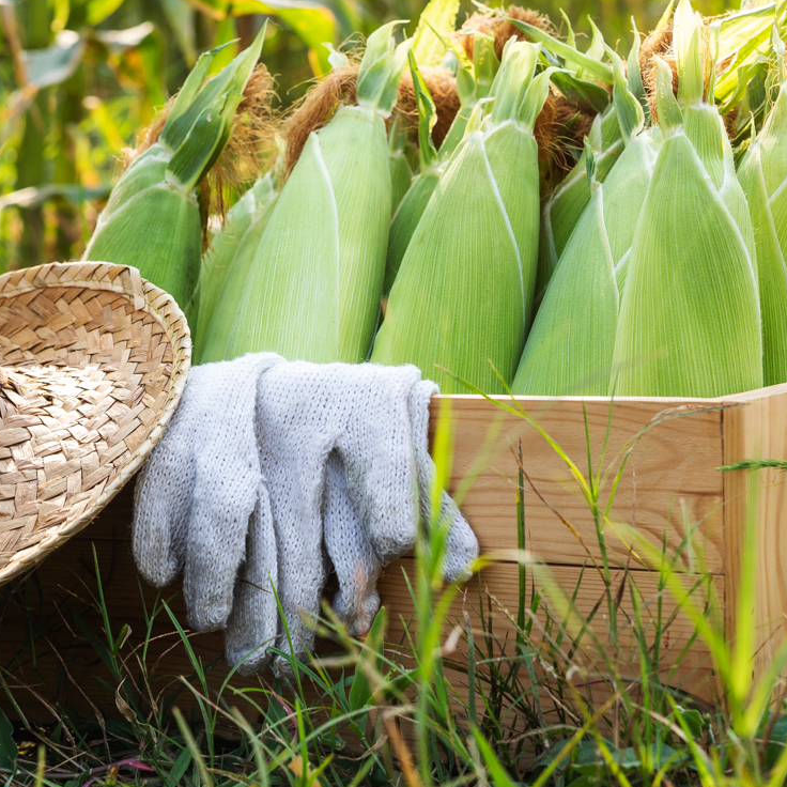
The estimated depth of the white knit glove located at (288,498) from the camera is 781mm.
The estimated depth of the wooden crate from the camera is 754mm.
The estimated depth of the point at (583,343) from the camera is 816mm.
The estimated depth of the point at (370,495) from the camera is 765mm.
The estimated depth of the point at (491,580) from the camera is 775mm.
